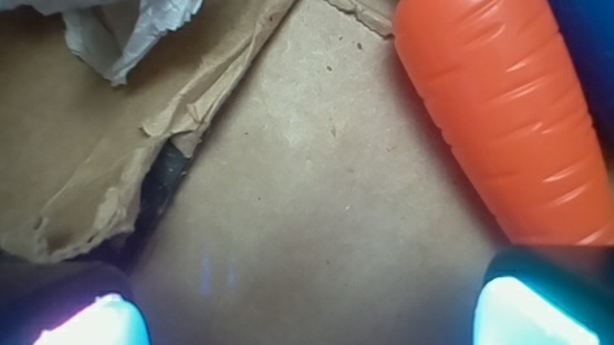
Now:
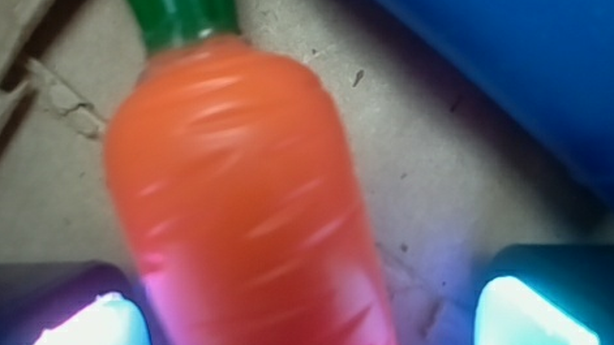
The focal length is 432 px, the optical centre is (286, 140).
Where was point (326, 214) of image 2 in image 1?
[557, 24]
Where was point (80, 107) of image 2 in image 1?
out of view
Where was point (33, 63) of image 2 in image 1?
out of view
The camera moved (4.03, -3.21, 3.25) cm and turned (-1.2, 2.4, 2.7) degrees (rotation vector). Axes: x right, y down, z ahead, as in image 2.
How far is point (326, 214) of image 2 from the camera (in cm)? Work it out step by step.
Match in image 1: (557, 24)
Lens distortion: too large to triangulate
Depth by eye: about 4.3 cm
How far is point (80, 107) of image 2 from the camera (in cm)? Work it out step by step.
Match in image 1: out of view, so can't triangulate
Depth by eye: about 6.8 cm
